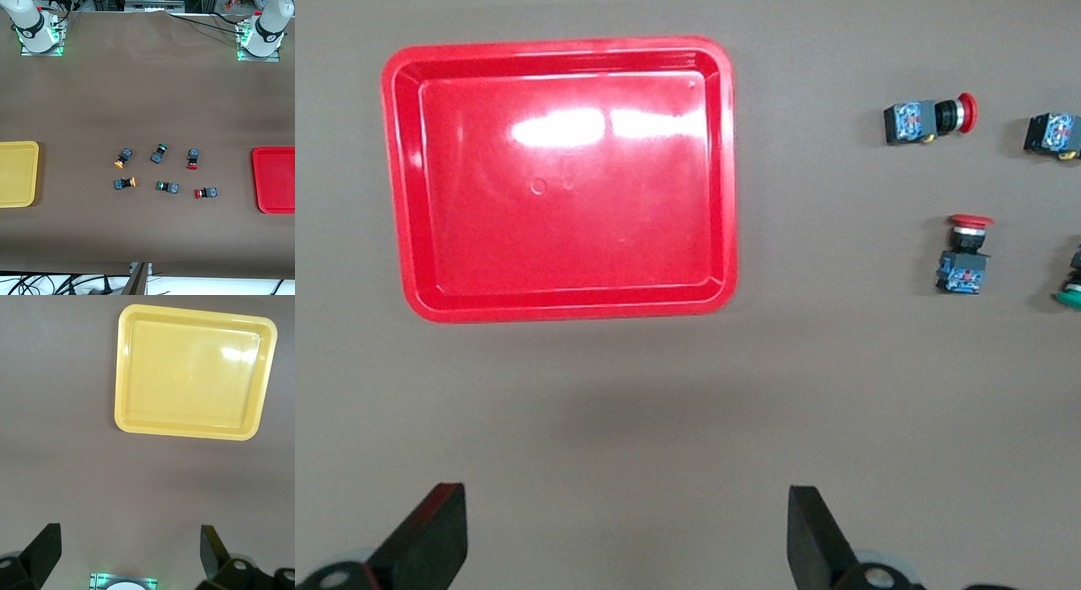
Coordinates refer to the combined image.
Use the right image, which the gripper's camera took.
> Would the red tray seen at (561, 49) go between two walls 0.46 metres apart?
Yes.
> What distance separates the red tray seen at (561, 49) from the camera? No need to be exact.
50 centimetres.
